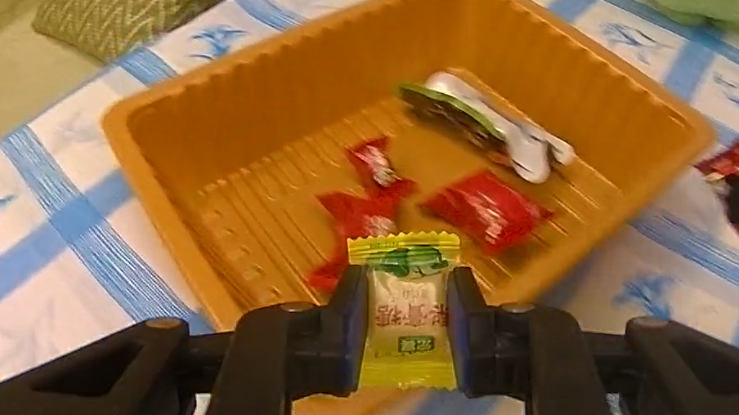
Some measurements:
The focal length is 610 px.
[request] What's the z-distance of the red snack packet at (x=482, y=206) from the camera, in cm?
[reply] 31.6 cm
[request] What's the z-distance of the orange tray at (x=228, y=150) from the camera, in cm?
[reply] 35.0 cm
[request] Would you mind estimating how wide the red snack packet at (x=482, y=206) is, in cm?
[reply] 3.4 cm
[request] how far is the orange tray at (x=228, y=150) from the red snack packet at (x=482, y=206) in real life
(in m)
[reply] 0.152 m
